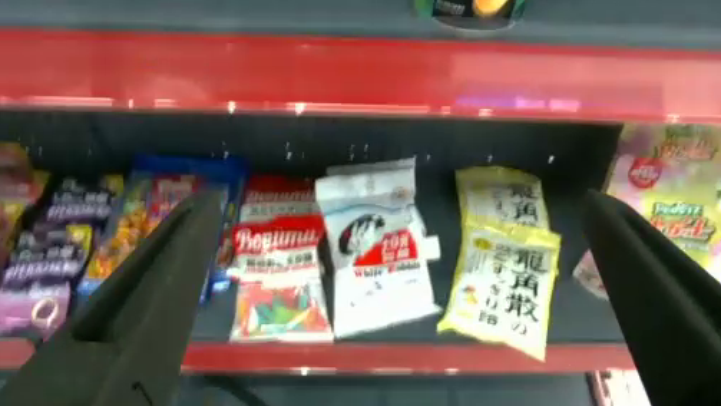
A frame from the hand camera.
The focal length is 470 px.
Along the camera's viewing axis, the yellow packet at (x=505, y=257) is sixty-four centimetres out.
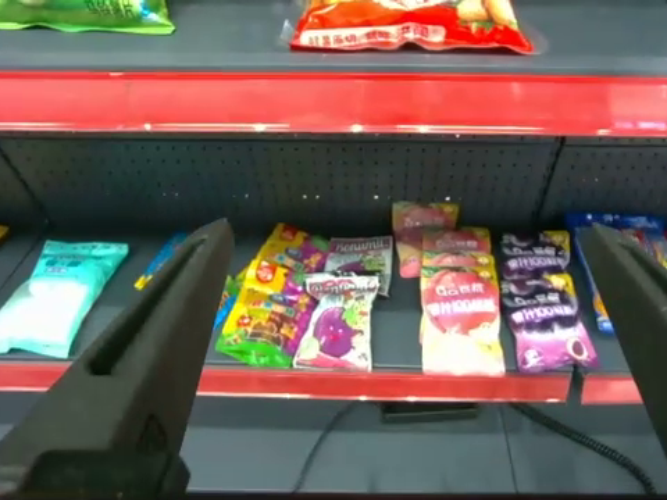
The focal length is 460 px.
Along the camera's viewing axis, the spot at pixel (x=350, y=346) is sixty-three centimetres out.
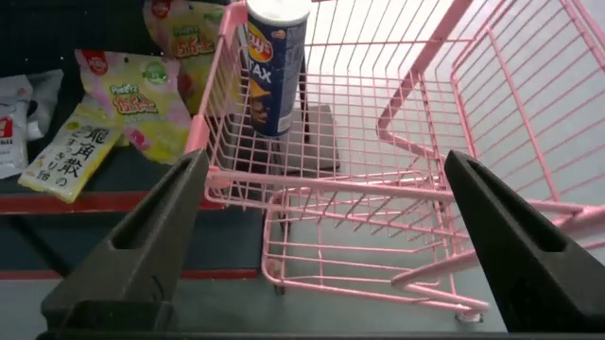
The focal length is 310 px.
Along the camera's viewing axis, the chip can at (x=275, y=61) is thirty-six centimetres out.
